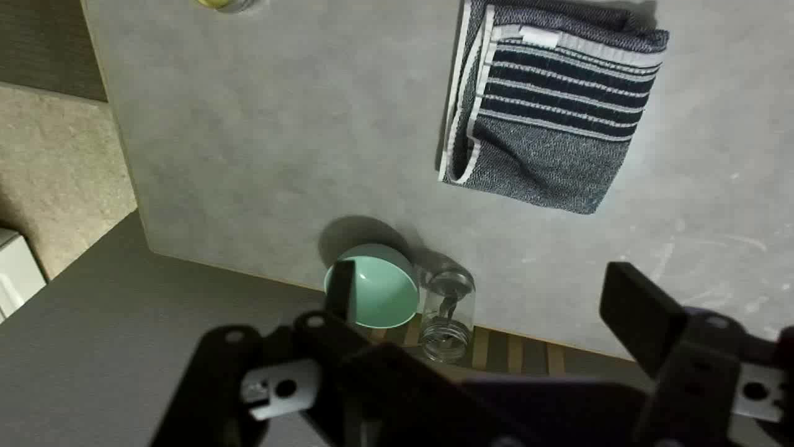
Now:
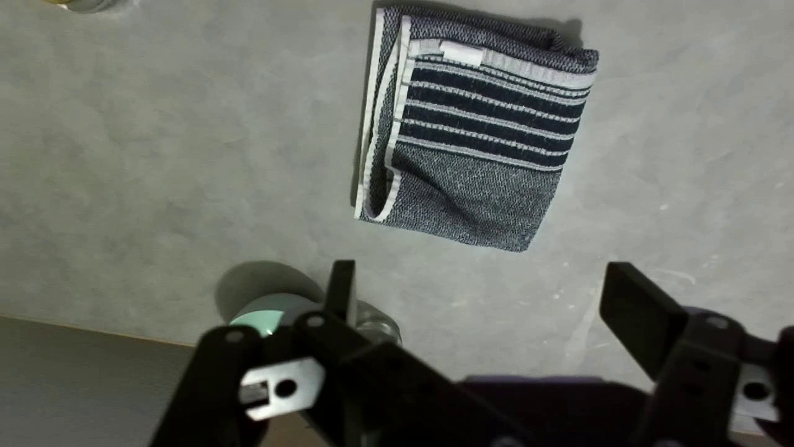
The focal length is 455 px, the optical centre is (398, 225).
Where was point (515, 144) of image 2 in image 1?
[586, 116]
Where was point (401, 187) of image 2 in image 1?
[480, 155]
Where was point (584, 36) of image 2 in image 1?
[657, 16]
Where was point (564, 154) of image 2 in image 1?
[633, 125]
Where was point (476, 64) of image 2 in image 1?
[552, 46]
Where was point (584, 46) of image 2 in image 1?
[657, 26]
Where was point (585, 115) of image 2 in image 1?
[655, 90]
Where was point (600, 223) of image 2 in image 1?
[668, 190]
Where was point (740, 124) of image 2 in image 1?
out of view
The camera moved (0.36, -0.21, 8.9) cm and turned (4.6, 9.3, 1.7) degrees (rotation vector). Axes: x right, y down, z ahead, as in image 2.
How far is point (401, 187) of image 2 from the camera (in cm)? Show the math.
In image 1: (480, 155)
Lens distortion: small
Without the rotation = (480, 155) rotated by (-4.6, -9.3, -1.7) degrees = (403, 192)
Disparity in y = 192 - 187 = 5 px, too small to triangulate
Depth by eye ≈ 45.8 cm
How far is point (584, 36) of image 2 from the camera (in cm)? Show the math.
In image 1: (657, 16)
Lens distortion: small
Without the rotation = (657, 16) rotated by (-4.6, -9.3, -1.7) degrees = (555, 66)
Disparity in y = 66 - 36 = 30 px
Pixels from centre = 66 - 225 = -159 px
Depth = (focal length · move down - pixels from centre · move ahead) / disparity = (455 · (-0.21) - (-159) · 8.9) / 30 = (-95.55 - (-1415.1)) / 30 = 1319.55 / 30 = 44.0 cm
